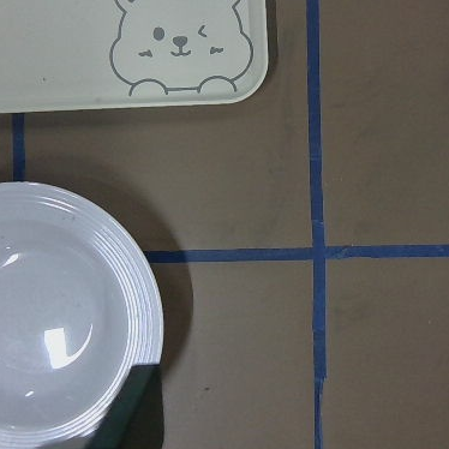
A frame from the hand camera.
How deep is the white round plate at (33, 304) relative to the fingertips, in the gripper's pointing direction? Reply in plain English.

The forward offset of the white round plate from the gripper's fingertips along the tool axis is 286 millimeters.

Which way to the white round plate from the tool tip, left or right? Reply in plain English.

Aligning the TCP with the white round plate requires a shift to the left.

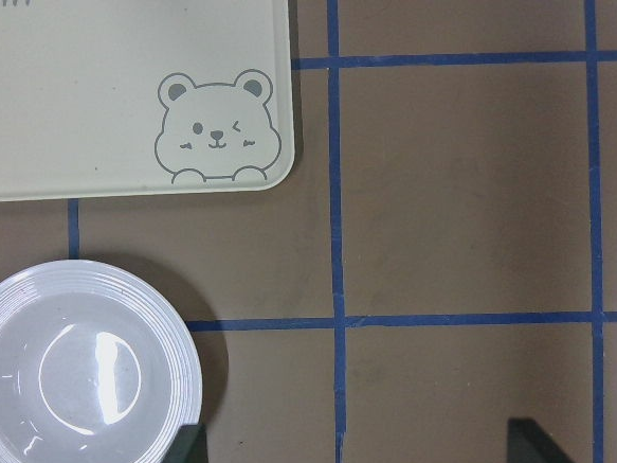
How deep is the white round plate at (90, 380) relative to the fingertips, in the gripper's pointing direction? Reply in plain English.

The forward offset of the white round plate from the gripper's fingertips along the tool axis is 283 millimeters.

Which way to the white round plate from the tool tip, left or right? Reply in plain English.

Aligning the TCP with the white round plate requires a shift to the left.

